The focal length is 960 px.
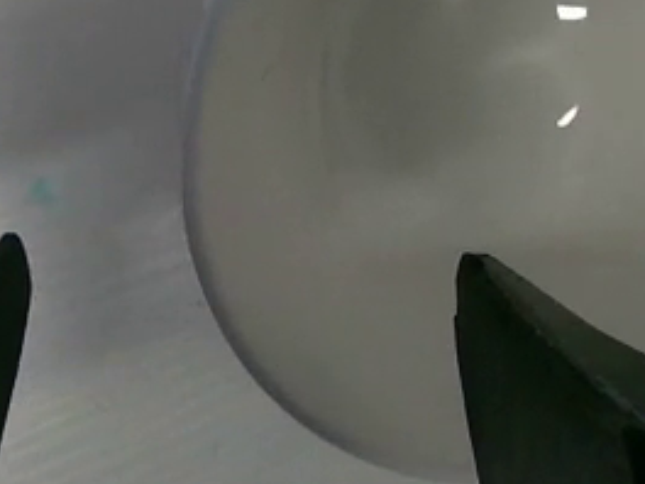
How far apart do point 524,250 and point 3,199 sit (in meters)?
0.106

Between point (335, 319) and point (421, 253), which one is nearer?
point (335, 319)

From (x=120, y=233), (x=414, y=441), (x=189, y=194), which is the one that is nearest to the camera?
(x=189, y=194)

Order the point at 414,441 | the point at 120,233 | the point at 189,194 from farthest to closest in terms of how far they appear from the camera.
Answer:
the point at 120,233, the point at 414,441, the point at 189,194

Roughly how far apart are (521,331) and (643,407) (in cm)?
2.4

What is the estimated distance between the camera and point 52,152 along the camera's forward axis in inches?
7.26

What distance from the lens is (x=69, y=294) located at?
0.645ft

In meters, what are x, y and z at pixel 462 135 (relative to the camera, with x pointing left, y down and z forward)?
(-0.030, -0.023, 0.204)

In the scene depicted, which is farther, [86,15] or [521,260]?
[521,260]

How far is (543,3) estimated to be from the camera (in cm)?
19.5

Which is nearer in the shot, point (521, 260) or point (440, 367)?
point (440, 367)

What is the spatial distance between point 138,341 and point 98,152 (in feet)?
0.139

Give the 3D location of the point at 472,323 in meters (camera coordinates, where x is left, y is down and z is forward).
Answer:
(-0.021, 0.011, 0.139)

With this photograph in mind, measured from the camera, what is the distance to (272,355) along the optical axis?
142 mm

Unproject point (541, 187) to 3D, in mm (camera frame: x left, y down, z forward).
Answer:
(-47, -12, 208)

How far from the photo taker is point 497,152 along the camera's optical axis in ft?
0.679

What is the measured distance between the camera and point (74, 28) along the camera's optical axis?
17.7cm

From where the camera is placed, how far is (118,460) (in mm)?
214

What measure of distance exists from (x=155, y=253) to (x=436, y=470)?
75 mm

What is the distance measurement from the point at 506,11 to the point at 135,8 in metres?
0.076

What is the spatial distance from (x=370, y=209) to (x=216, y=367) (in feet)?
0.159

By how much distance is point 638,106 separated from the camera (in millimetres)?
190

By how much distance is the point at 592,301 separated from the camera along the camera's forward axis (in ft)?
0.616
